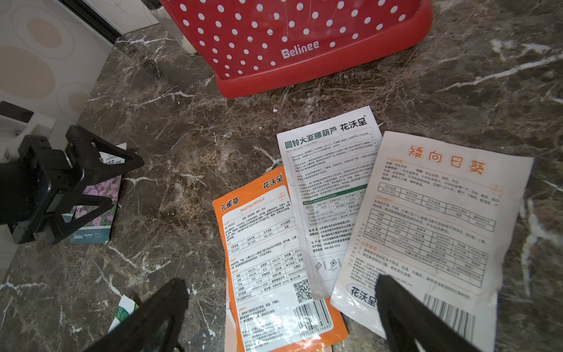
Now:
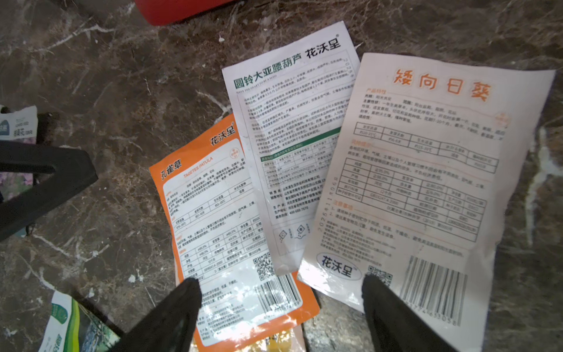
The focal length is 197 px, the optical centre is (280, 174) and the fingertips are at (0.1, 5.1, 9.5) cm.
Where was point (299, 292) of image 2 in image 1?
[331, 317]
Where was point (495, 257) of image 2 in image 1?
[497, 302]
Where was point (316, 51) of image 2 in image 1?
[348, 126]
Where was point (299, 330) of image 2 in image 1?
[329, 350]
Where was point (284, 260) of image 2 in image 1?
[319, 287]
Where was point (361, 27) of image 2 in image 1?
[383, 111]
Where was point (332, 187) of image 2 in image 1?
[359, 230]
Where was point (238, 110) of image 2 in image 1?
[287, 165]
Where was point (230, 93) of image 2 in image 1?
[282, 152]
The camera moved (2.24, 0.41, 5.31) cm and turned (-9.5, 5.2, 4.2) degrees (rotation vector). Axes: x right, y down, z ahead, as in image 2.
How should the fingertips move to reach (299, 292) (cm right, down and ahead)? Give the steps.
Same point in image 1: (331, 317)
Lens distortion: small, but non-square pixels can throw off triangulation
Depth by eye ≈ 14.7 cm
Right of the camera ≈ 1.4 cm
Down from the camera ≈ 8.2 cm
Offset = (right, down, depth) - fingertips = (1.4, 8.2, 14.7) - (0.1, 5.1, 9.5) = (1.3, 3.1, 5.2) cm
Would closing now pinch that exact spot? no
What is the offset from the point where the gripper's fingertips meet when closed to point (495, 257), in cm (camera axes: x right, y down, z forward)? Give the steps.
Same point in image 1: (497, 302)
Lens distortion: small
With the camera's turn undone = (497, 302) rotated by (9.5, -5.2, -4.2) degrees = (453, 239)
Disparity in x = 453 - 495 = -42 px
Pixels from centre = 453 - 280 = 173 px
Depth = (focal length * move right - pixels from centre * move ahead) / disparity = (197 * 2.24 - 173 * 5.31) / (-42) = (441.28 - 918.63) / (-42) = -477.35 / (-42) = 11.4 cm
Right of the camera ≈ 12.5 cm
Down from the camera ≈ 4.5 cm
Offset = (right, down, depth) - fingertips = (12.5, 4.5, 11.4) - (0.1, 5.1, 9.5) = (12.4, -0.6, 1.9) cm
Would closing now pinch that exact spot? no
